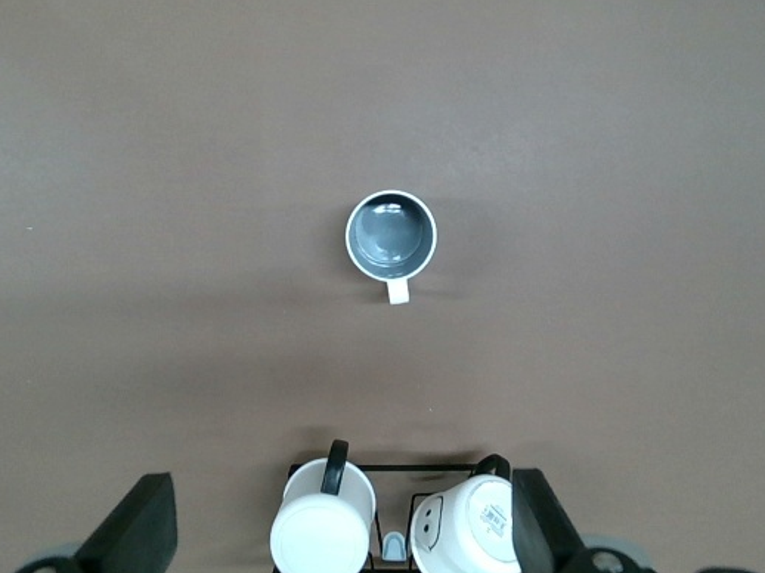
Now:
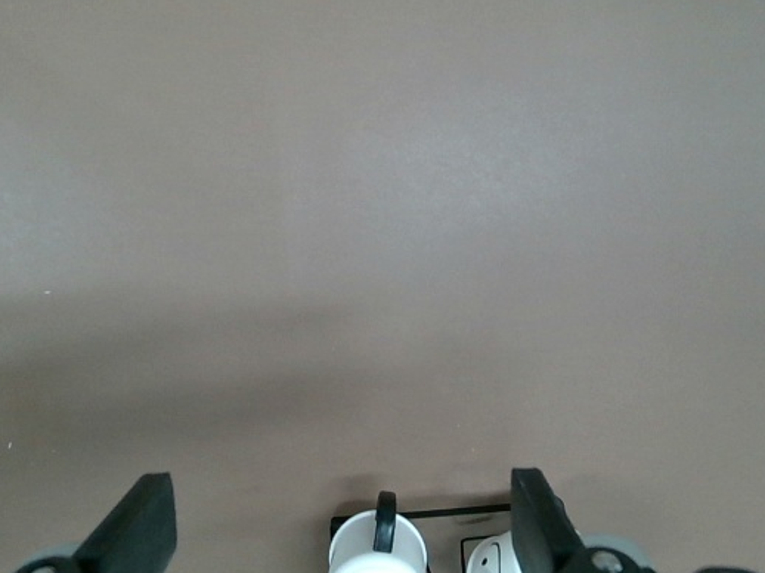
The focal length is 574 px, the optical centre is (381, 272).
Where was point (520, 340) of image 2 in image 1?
[484, 308]
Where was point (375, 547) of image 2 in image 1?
[323, 489]
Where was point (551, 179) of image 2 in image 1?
[526, 153]
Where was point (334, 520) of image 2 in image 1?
[292, 467]
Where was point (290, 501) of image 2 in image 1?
[252, 446]
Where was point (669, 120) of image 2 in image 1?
[647, 103]
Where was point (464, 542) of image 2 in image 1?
[415, 497]
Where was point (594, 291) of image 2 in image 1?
[559, 266]
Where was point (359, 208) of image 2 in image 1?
[336, 168]
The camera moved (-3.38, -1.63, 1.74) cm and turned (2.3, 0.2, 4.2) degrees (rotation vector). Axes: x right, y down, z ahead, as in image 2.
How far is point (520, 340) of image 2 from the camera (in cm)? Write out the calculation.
In image 1: (484, 308)
Lens distortion: small
With the camera's turn undone = (484, 308) rotated by (-2.3, -0.2, -4.2) degrees = (485, 324)
Shift in x = 485 − 520 = -35 px
Pixels from centre = 485 − 381 = 104 px
Depth = (focal length × move right − pixels from centre × move ahead) / shift = (574 × (-3.38) − 104 × 1.74) / (-35) = (-1940.12 − 180.96) / (-35) = -2121.08 / (-35) = 60.6 cm
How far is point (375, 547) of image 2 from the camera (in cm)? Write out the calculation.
In image 1: (323, 489)
Lens distortion: small
With the camera's turn undone = (323, 489) rotated by (-2.3, -0.2, -4.2) degrees = (337, 520)
Shift in x = 337 − 375 = -38 px
Pixels from centre = 337 − 381 = -44 px
Depth = (focal length × move right − pixels from centre × move ahead) / shift = (574 × (-3.38) − (-44) × 1.74) / (-38) = (-1940.12 − (-76.56)) / (-38) = -1863.56 / (-38) = 49.0 cm
